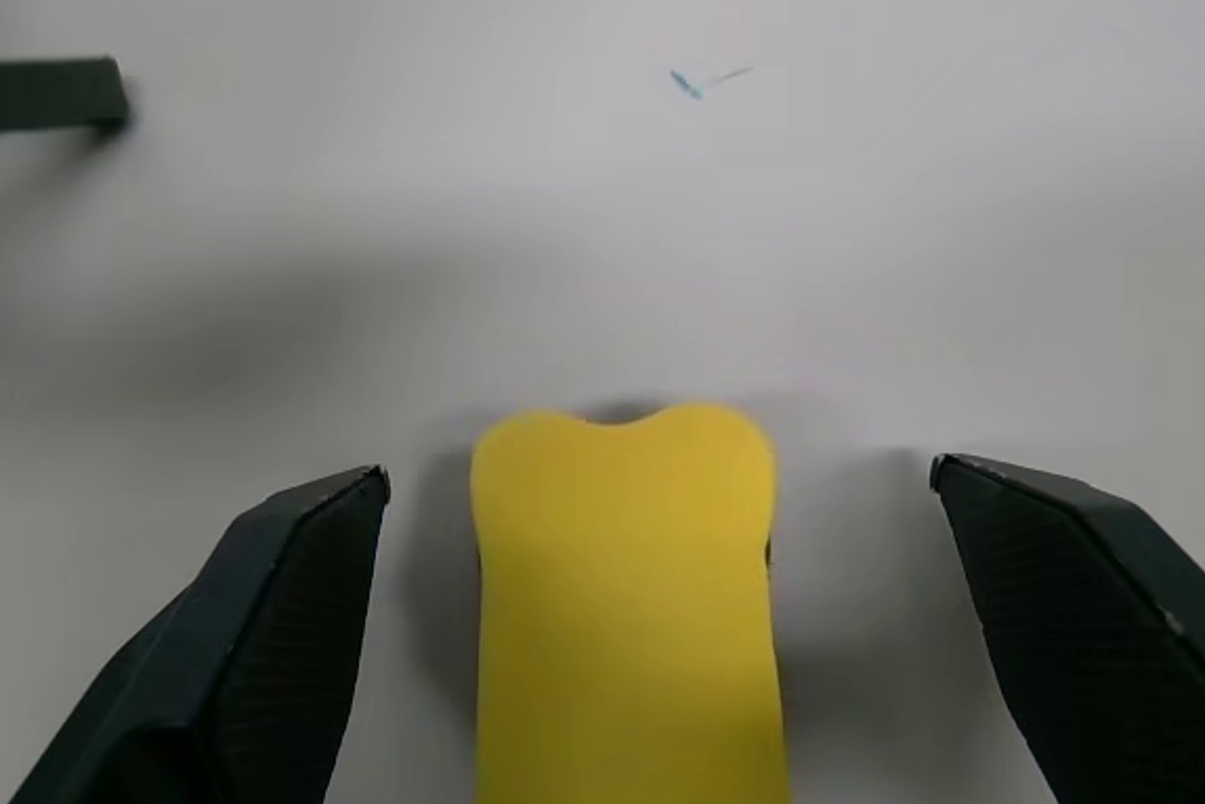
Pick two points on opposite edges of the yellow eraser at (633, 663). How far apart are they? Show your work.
Actual size ≈ 3.1 cm
Opposite edges: (477, 663), (777, 663)
Size in the image = 777 − 477 = 300 px
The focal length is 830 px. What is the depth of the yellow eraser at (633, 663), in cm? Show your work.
Depth = focal length × actual size ÷ size in the image = 830 × 3.1 ÷ 300 = 8.6 cm
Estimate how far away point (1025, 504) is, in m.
0.081
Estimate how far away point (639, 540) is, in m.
0.091
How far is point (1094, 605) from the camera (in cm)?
7.1
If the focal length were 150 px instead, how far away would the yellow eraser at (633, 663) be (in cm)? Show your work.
Depth = focal length × actual size ÷ size in the image = 150 × 3.1 ÷ 300 = 1.6 cm
